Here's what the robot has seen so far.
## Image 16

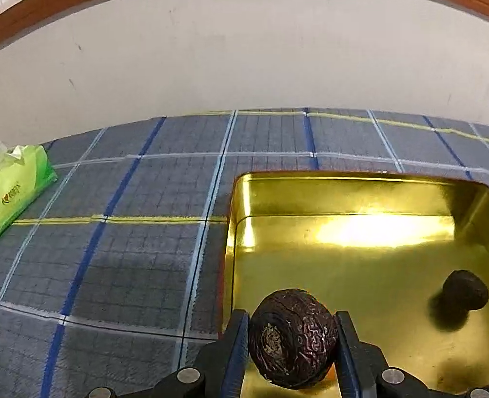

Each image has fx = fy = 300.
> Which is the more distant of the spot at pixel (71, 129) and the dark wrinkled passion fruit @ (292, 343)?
Seen from the camera, of the spot at pixel (71, 129) and the dark wrinkled passion fruit @ (292, 343) the further one is the spot at pixel (71, 129).
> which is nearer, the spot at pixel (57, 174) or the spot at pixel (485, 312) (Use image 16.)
Looking at the spot at pixel (57, 174) and the spot at pixel (485, 312), the camera sits closer to the spot at pixel (485, 312).
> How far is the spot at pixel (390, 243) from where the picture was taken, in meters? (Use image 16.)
The distance from the camera to the spot at pixel (390, 243) is 0.231 m.
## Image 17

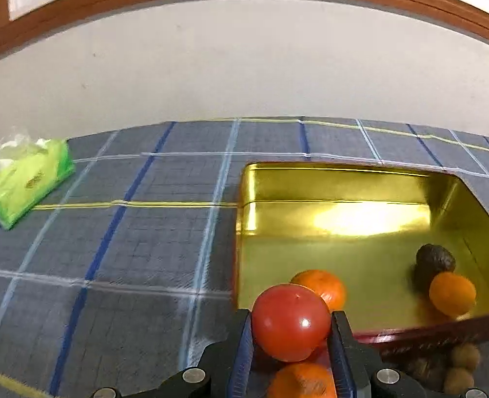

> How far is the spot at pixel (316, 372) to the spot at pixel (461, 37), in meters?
The actual distance between the spot at pixel (316, 372) and the spot at pixel (461, 37) is close to 0.728 m.
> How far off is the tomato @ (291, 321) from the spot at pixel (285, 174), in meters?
distance from the spot at pixel (285, 174) to the tomato @ (291, 321) is roughly 0.205 m
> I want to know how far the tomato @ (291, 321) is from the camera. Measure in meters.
The depth of the tomato @ (291, 321) is 0.096 m.
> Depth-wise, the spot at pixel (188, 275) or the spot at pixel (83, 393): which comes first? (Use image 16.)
Comparing how far the spot at pixel (188, 275) and the spot at pixel (83, 393) are from the camera, the nearer is the spot at pixel (83, 393).
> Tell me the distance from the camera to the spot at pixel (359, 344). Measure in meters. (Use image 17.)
The spot at pixel (359, 344) has a depth from the camera of 0.080 m.
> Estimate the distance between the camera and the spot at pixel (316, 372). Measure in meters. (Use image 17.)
The distance between the lens and the spot at pixel (316, 372) is 0.145 m.
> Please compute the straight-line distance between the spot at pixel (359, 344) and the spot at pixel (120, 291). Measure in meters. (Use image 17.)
In the real scene, the spot at pixel (359, 344) and the spot at pixel (120, 291) are separated by 0.209 m, point to point.
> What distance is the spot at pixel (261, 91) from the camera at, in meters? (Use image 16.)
The estimated depth of the spot at pixel (261, 91) from the camera is 0.548 m.
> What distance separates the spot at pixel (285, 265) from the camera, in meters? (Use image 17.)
The distance from the camera to the spot at pixel (285, 265) is 0.245 m.
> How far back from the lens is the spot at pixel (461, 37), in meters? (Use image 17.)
From where the picture was taken, the spot at pixel (461, 37) is about 0.478 m away.
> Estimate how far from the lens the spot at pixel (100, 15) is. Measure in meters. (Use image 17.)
Along the camera's viewing axis, the spot at pixel (100, 15) is 0.484 m out.
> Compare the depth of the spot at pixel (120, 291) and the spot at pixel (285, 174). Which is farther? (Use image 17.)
When the spot at pixel (120, 291) and the spot at pixel (285, 174) are compared by camera distance, the farther is the spot at pixel (285, 174).
